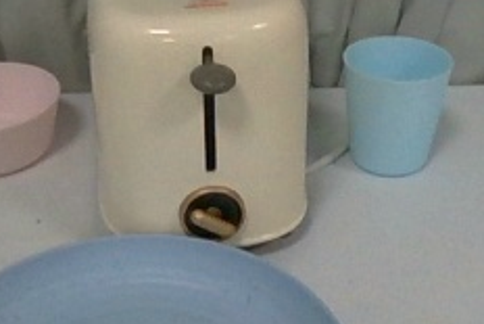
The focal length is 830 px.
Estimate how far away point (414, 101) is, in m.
0.568
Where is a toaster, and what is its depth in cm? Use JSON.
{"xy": [199, 70], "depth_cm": 44.5}
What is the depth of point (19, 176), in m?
0.618
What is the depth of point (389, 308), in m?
0.486
